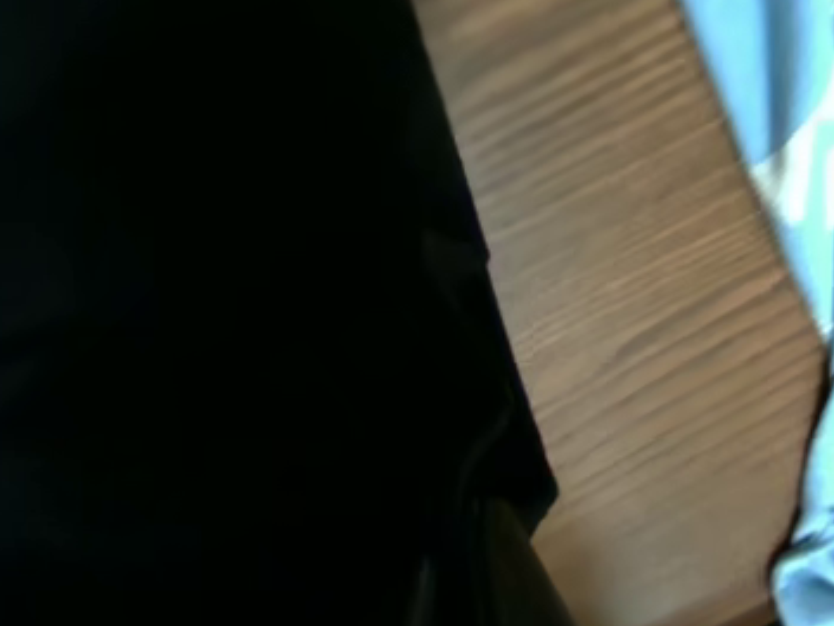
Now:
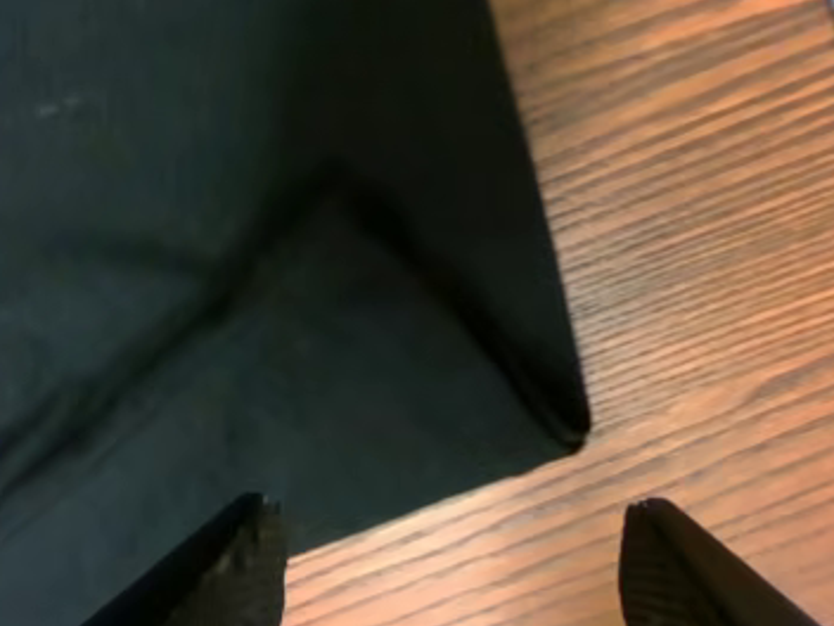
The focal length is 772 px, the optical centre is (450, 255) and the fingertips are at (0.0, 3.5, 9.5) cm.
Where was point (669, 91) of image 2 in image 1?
[500, 74]
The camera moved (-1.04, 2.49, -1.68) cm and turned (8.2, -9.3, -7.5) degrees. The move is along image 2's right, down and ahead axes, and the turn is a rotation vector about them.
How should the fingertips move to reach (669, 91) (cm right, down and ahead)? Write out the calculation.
In image 1: (500, 74)
Lens distortion: small
With the camera's turn undone = (500, 74) rotated by (-8.2, 9.3, 7.5) degrees = (642, 201)
Shift in y = 201 - 91 = 110 px
Pixels from centre = 201 - 255 = -54 px
Depth = (focal length · move down - pixels from centre · move ahead) / shift = (772 · 2.49 - (-54) · (-1.68)) / 110 = (1922.28 - 90.72) / 110 = 1831.56 / 110 = 16.7 cm
Right of the camera = (x - centre x) · depth / focal length = (669 - 450) · 16.7 / 772 = 4.7 cm
Down from the camera = (y - centre y) · depth / focal length = (91 - 255) · 16.7 / 772 = -3.5 cm
Offset = (right, down, depth) - fingertips = (4.7, -3.5, 16.7) - (0.0, 3.5, 9.5) = (4.7, -7.0, 7.2) cm
Is that point where the fingertips would close? no
